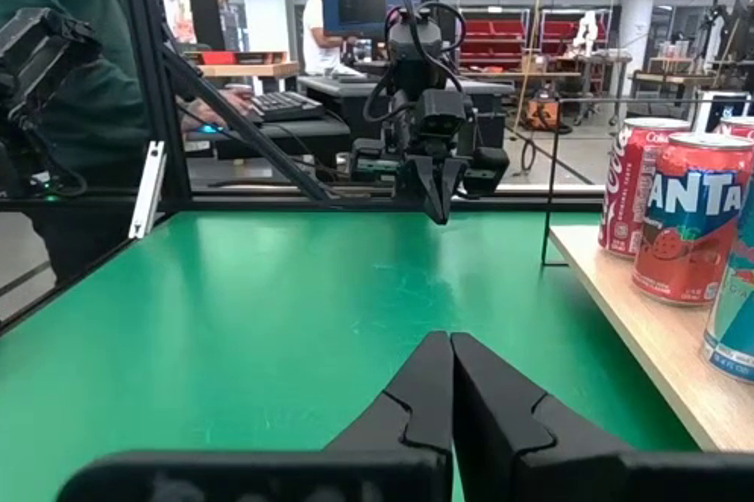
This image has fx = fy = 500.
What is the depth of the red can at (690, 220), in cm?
37.3
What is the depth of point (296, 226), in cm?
76.2
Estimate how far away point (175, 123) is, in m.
0.72
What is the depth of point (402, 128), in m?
0.56
